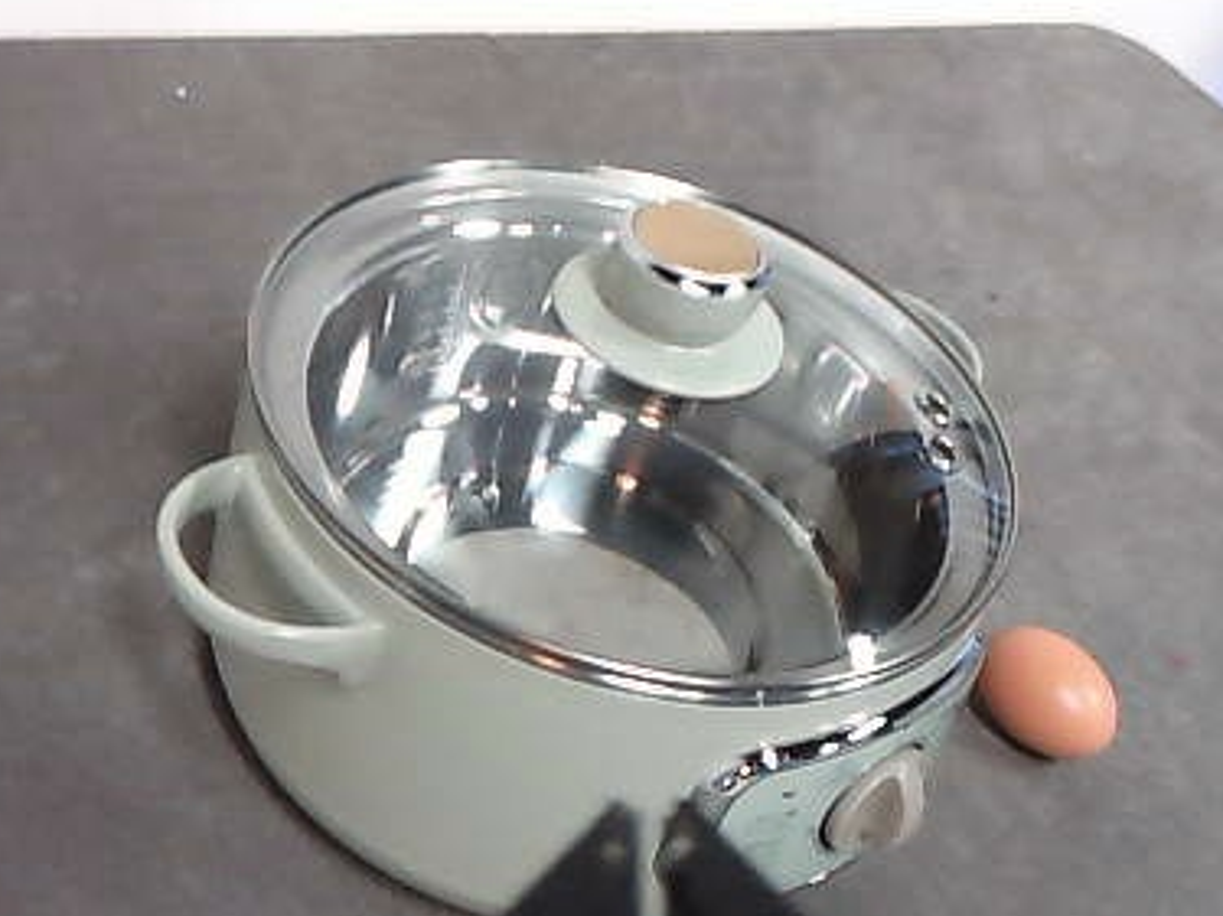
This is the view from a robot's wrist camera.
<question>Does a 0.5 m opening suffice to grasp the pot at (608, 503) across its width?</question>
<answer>yes</answer>
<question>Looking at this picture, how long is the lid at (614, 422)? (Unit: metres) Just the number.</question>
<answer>0.235</answer>
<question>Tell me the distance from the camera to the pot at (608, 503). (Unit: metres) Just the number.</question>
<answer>0.567</answer>
